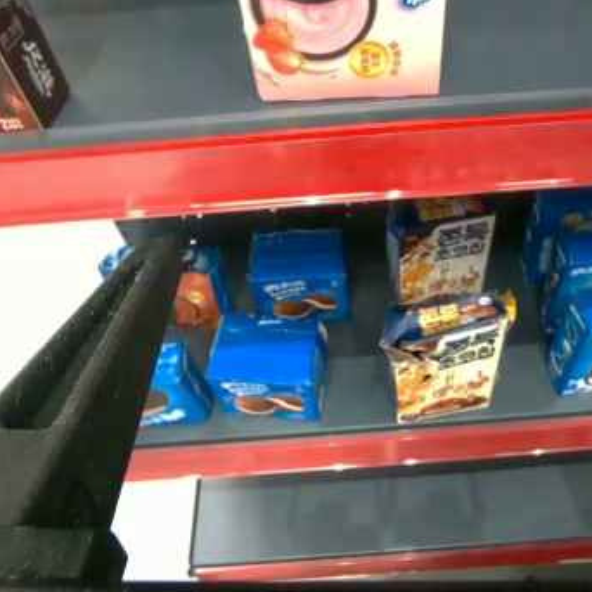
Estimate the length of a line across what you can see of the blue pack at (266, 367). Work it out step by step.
Real size ≈ 10.2 cm
Opposite edges: (263, 415), (270, 320)
Size in pixels = √((270 - 263)² + (415 - 320)²) = 95 px
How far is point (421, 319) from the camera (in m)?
0.504
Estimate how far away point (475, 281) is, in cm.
65.1
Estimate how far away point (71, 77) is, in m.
0.316
